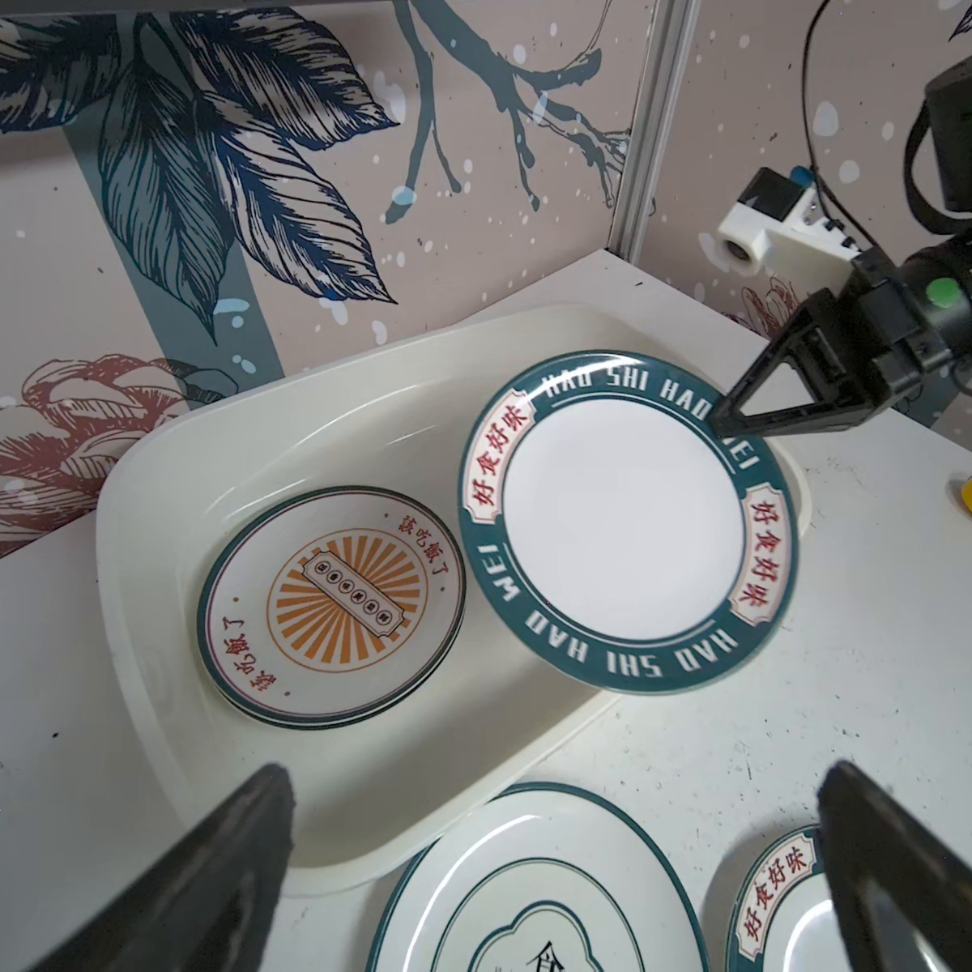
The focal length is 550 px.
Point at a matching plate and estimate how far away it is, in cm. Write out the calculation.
Position in the image: (543, 888)
Endpoints: (402, 877), (676, 877)
Apparent size = 676 - 402 = 274 px
Physical size ~ 15.6 cm
Distance from the camera = focal length * physical size / apparent size = 550 * 15.6 / 274 = 31.3 cm
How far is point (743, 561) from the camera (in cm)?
28.8
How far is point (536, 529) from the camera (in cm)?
27.6
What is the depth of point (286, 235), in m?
0.47
